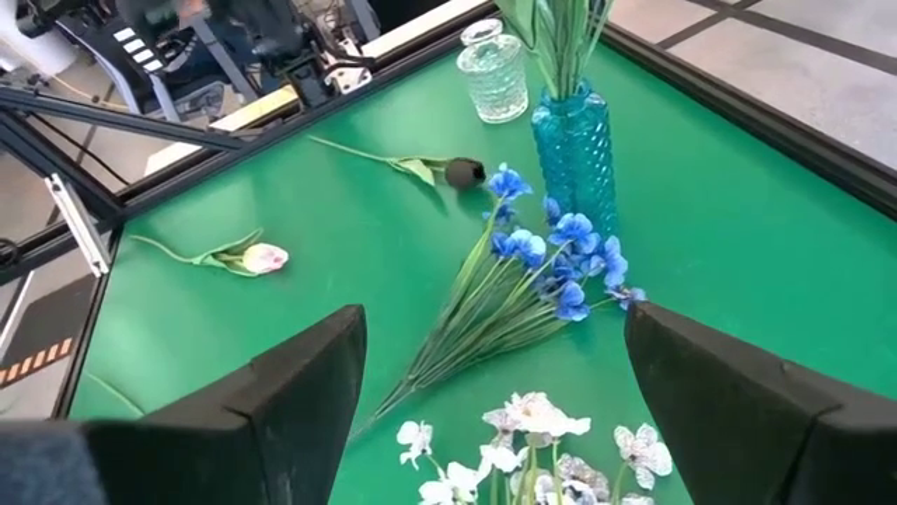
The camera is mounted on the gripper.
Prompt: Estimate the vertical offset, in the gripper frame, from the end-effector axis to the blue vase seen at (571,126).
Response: The gripper's vertical error to the blue vase seen at (571,126), expressed in its own frame, is 25 mm up.

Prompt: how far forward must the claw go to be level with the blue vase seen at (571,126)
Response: The fingertips would come level with the blue vase seen at (571,126) after a forward move of 226 mm.

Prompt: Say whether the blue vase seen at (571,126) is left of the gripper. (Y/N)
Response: N.

